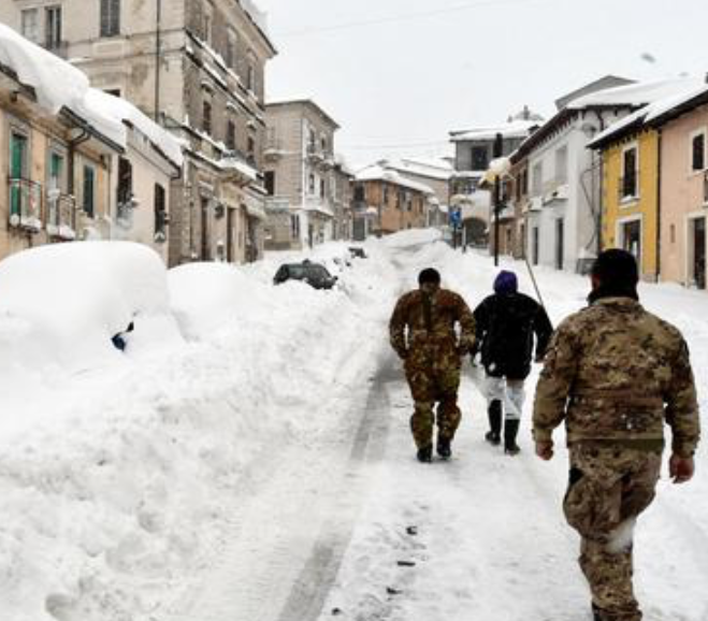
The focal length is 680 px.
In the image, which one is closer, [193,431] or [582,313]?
[582,313]

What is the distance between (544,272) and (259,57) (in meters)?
17.8

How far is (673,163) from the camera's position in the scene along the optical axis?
2188cm

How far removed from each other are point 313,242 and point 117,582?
43.4 metres

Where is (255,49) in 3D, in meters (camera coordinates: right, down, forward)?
(-4.80, -12.63, 33.30)

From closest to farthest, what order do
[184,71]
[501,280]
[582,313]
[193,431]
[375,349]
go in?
[582,313], [193,431], [501,280], [375,349], [184,71]

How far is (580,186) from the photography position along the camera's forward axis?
93.4 ft

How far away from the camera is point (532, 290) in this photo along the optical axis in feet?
66.4

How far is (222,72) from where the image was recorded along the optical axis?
29.0 metres

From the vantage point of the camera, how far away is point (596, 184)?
28026 millimetres

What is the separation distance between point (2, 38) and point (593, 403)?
1316cm

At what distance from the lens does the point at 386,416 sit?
789cm

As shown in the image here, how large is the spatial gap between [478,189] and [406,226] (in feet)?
68.2

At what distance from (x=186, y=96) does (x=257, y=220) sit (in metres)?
10.3

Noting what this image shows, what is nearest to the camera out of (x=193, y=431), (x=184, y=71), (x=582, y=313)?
(x=582, y=313)

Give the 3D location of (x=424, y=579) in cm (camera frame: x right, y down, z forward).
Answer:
(39, 149, 378)

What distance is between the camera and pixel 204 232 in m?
27.9

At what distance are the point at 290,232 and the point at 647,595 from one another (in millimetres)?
41241

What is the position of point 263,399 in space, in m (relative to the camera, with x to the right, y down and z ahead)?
(-0.99, 0.97, 7.42)

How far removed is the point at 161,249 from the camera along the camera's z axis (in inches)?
938

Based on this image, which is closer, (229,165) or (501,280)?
(501,280)

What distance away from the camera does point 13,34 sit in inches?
517

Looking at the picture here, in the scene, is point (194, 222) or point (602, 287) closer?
point (602, 287)
